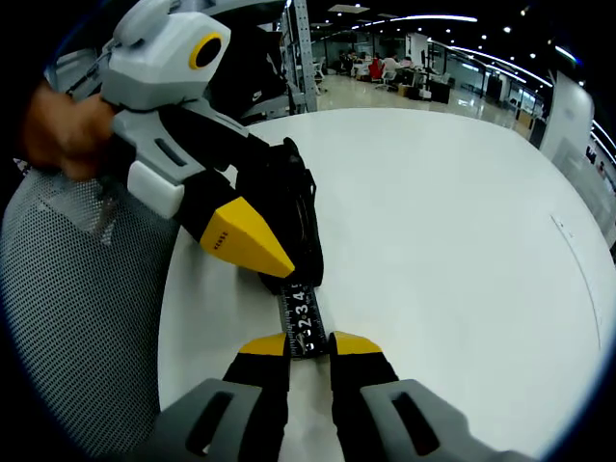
**checking depth order, the spot at pixel (x=394, y=350) or the spot at pixel (x=348, y=72) nearer the camera?**
The spot at pixel (x=394, y=350) sits closer.

**distance from the spot at pixel (x=205, y=107) to the case at pixel (x=290, y=215)? A rough figure will do.**
Best guess: 12 centimeters.

**From where this photo was taken, how far away is the case at pixel (x=290, y=215)? A rough figure will do.**
It's roughly 12 centimeters from the lens.

**Give me the range from the camera to the spot at pixel (x=431, y=361). A rough figure will do.**
Roughly 10 centimeters.

